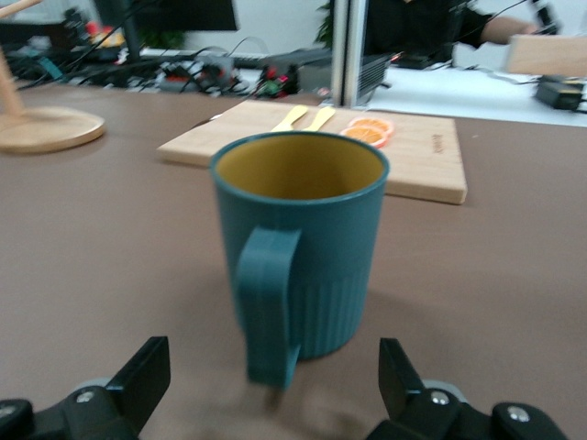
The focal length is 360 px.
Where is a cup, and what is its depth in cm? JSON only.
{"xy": [300, 192], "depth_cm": 20.9}
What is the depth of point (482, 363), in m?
0.185
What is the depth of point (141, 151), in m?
0.441
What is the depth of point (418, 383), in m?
0.116
